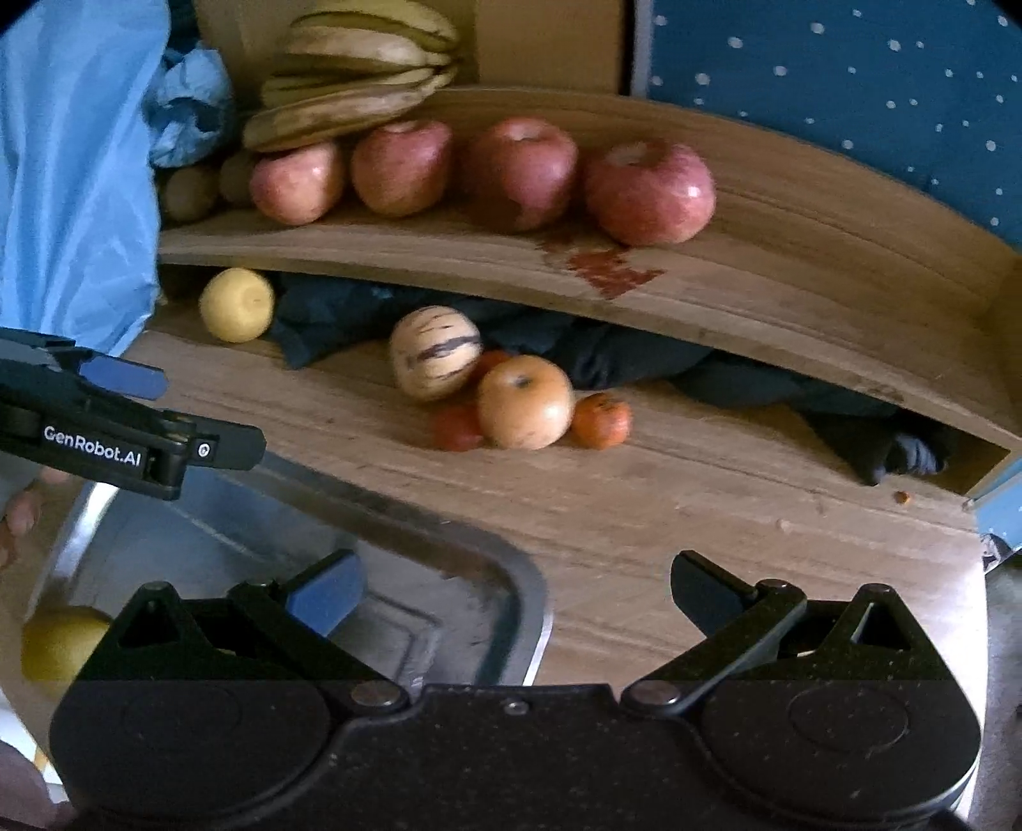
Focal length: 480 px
- What would you say the width of the striped pale melon at x=436, y=362 is (cm)? Number only.
= 5.3
- What is the distance between the camera and the striped pale melon at x=436, y=362 (cm)? Number only.
= 23.8
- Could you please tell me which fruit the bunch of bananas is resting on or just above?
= The bananas are lying just above the leftmost of the red apples on the shelf.
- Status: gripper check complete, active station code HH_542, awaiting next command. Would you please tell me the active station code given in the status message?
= The active station code is HH_542.
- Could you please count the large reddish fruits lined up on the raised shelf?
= There are four large reddish fruits on the raised shelf.
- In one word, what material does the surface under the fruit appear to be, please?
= Wood
